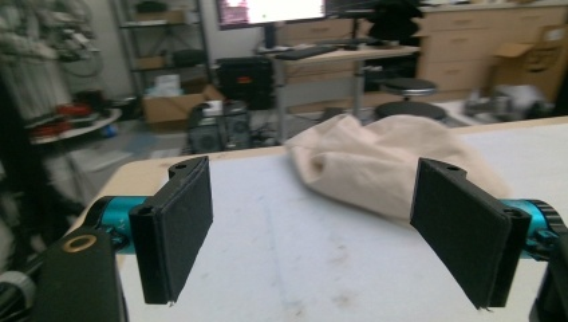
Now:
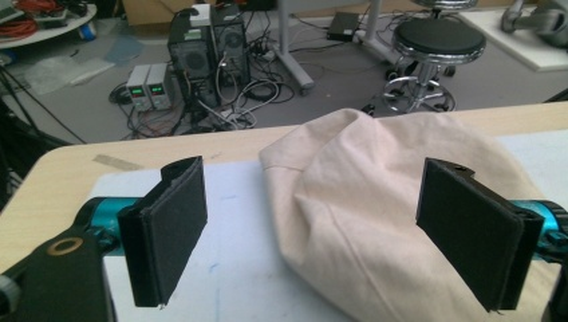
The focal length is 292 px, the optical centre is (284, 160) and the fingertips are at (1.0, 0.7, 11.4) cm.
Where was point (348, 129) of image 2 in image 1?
[342, 121]
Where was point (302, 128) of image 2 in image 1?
[311, 129]
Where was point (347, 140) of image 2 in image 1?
[342, 126]
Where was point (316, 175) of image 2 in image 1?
[324, 145]
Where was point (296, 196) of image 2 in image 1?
[312, 157]
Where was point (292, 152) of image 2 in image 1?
[306, 140]
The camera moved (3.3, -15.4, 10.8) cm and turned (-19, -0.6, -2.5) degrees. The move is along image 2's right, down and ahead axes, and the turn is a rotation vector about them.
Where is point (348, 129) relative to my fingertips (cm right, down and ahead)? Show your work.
Match in image 1: (342, 121)
Lens distortion: small
Corrected for the turn = (342, 121) rotated by (19, 0.6, 2.5) degrees = (356, 17)
Parallax in y = 17 - 129 = -112 px
Pixels from centre = 17 - 160 = -143 px
Depth = (focal length * move down - pixels from centre * move ahead) / parallax = (292 * (-15.4) - (-143) * 10.8) / (-112) = (-4496.8 - (-1544.4)) / (-112) = -2952.4 / (-112) = 26.4 cm
Right of the camera = (x - centre x) * depth / focal length = (348 - 284) * 26.4 / 292 = 5.8 cm
Down from the camera = (y - centre y) * depth / focal length = (129 - 160) * 26.4 / 292 = -2.8 cm
From the fingertips = (right, down, depth) - fingertips = (5.8, -2.8, 26.4) - (1.0, 0.7, 11.4) = (4.8, -3.5, 15.0) cm
Is that point where the fingertips would close? no
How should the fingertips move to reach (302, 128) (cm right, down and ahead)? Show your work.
Match in image 1: (311, 129)
Lens distortion: small
Corrected for the turn = (311, 129) rotated by (19, 0.6, 2.5) degrees = (321, 25)
Parallax in y = 25 - 128 = -103 px
Pixels from centre = 25 - 160 = -135 px
Depth = (focal length * move down - pixels from centre * move ahead) / parallax = (292 * (-15.4) - (-135) * 10.8) / (-103) = (-4496.8 - (-1458)) / (-103) = -3038.8 / (-103) = 29.5 cm
Right of the camera = (x - centre x) * depth / focal length = (302 - 284) * 29.5 / 292 = 1.8 cm
Down from the camera = (y - centre y) * depth / focal length = (128 - 160) * 29.5 / 292 = -3.2 cm
From the fingertips = (right, down, depth) - fingertips = (1.8, -3.2, 29.5) - (1.0, 0.7, 11.4) = (0.8, -3.9, 18.1) cm
Is that point where the fingertips would close? no
